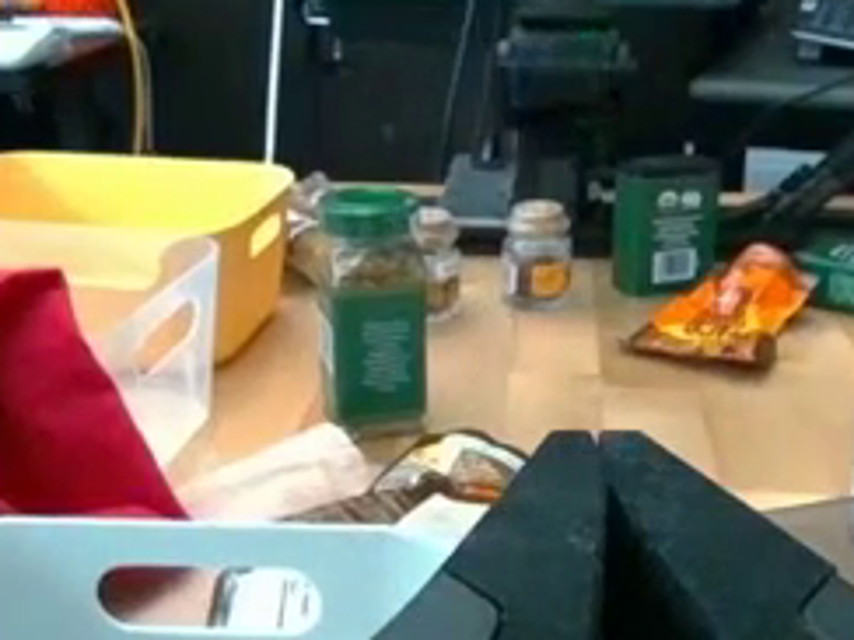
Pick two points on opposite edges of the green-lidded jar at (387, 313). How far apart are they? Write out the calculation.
Actual span ~ 4.5 cm
Edges: (323, 313), (425, 313)
Span in pixels = 425 - 323 = 102 px
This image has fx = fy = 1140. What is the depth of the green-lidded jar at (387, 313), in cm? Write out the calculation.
Depth = focal length * actual span / span in pixels = 1140 * 4.5 / 102 = 50.3 cm
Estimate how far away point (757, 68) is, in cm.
108.6
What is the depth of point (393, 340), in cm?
51.1
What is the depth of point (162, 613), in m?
0.305
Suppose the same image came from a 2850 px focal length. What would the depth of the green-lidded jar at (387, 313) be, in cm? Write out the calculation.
Depth = focal length * actual span / span in pixels = 2850 * 4.5 / 102 = 125.7 cm
